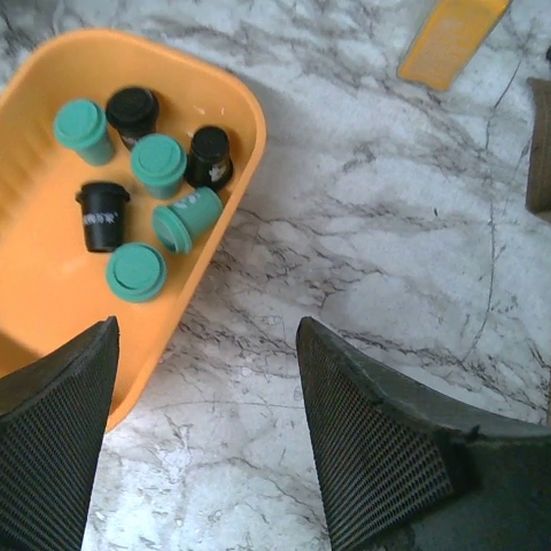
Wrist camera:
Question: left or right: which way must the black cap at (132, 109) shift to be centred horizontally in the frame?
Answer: Right.

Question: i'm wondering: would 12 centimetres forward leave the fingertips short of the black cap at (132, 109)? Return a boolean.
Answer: True

